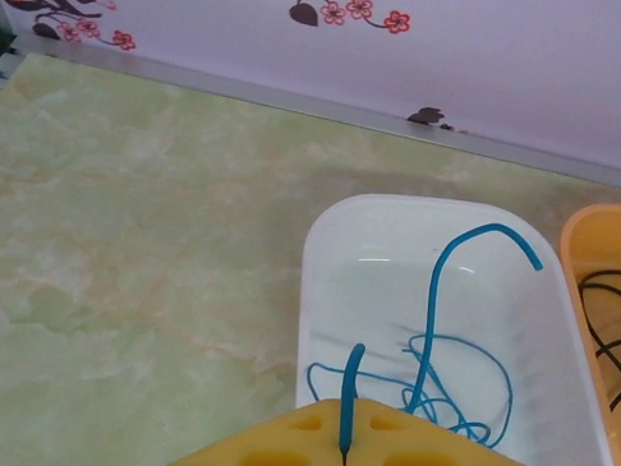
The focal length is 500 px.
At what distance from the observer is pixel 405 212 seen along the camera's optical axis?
0.326 m

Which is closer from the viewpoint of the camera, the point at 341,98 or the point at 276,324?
the point at 276,324

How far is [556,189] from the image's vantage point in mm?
427

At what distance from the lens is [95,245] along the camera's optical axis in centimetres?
34.9

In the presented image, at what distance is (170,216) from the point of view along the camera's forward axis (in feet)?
1.206

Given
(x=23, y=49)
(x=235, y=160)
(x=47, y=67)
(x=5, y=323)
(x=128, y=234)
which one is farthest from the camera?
(x=23, y=49)

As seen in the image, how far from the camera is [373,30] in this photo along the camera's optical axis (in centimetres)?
40.3

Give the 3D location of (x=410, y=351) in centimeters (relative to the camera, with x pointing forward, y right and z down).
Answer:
(33.0, 6.7, 7.9)

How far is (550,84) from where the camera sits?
0.412m

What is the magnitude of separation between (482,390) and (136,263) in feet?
0.806

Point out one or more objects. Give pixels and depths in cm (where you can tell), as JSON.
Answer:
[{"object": "white tray", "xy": [359, 290], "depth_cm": 34.8}, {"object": "light blue cable", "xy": [428, 310]}]

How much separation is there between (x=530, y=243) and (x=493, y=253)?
1.16 inches

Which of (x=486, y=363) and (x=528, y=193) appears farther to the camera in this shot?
(x=528, y=193)

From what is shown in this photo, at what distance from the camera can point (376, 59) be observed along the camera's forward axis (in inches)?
16.72

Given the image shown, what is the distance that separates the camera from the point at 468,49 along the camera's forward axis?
0.400m

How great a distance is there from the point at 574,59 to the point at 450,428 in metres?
0.300

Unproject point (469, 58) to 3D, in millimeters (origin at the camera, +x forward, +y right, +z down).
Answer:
(406, 131, -144)

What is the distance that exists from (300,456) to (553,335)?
10.78 inches
